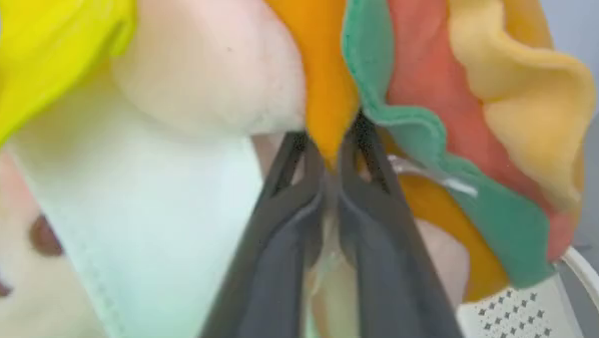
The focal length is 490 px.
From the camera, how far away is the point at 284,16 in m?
0.098

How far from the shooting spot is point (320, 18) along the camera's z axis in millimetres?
96

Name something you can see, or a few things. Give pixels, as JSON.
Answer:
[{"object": "plush laundry", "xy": [270, 42]}]

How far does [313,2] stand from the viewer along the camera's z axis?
9.6 centimetres

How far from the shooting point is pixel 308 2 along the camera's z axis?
96 mm

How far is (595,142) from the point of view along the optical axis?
58.0 centimetres
